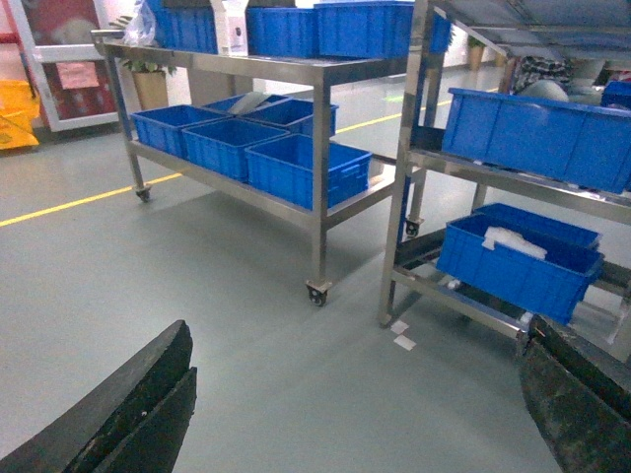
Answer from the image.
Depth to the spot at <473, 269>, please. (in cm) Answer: 126.3
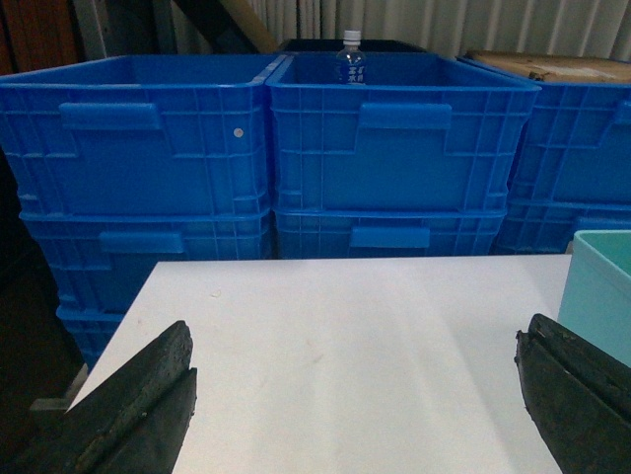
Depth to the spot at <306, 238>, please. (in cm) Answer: 54.5
